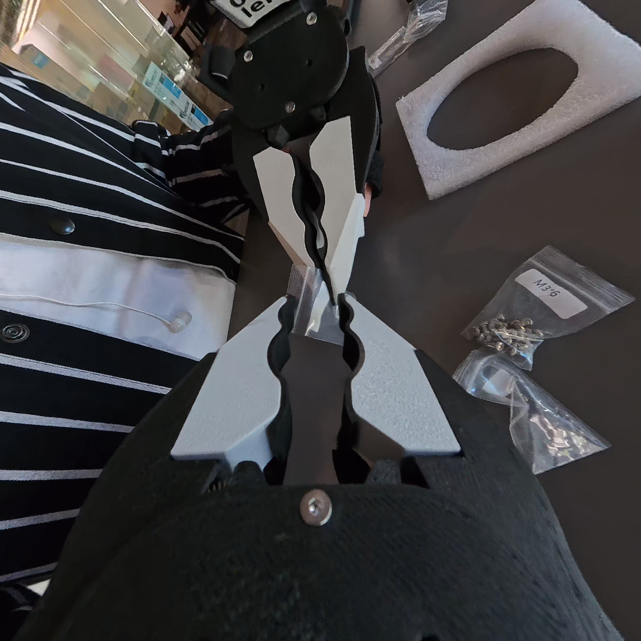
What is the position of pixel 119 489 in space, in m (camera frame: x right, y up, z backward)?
(-0.042, -0.036, -0.056)

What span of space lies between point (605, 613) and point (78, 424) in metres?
0.291

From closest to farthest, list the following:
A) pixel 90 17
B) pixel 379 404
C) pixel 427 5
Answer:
pixel 379 404 < pixel 427 5 < pixel 90 17

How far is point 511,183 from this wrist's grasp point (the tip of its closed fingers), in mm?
142

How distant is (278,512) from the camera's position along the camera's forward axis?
0.049 meters

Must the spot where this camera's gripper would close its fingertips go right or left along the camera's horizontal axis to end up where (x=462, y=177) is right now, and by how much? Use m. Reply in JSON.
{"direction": "right", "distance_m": 0.096}

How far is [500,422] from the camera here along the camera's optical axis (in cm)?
13.1

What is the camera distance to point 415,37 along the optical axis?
0.273 m

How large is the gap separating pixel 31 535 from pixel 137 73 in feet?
12.589

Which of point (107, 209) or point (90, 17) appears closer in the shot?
point (107, 209)

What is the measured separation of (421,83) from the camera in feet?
0.818

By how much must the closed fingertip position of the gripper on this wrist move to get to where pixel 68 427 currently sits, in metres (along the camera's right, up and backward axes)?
(-0.173, -0.088, -0.033)

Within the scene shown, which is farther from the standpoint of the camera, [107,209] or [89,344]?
[107,209]

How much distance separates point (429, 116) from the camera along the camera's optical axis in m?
0.222

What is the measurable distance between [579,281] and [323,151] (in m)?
0.141

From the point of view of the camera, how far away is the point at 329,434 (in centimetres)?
18.3

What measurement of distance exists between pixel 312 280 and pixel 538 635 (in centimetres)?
13.5

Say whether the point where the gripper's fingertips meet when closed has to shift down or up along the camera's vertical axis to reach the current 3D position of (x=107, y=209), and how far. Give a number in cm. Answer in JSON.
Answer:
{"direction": "up", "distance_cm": 8.4}

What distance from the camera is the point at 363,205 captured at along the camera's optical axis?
0.505ft

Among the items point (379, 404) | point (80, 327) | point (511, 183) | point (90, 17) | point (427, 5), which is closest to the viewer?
point (379, 404)

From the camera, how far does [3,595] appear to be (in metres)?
0.169

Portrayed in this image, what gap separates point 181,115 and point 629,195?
153.67 inches

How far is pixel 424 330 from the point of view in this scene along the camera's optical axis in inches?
6.67

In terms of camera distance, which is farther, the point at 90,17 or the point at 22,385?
the point at 90,17

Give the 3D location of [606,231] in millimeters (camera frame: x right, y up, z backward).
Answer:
(142, 44, -133)

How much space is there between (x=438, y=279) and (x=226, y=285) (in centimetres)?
22.4

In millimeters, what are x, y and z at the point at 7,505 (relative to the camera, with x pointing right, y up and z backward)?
(-193, -114, -166)
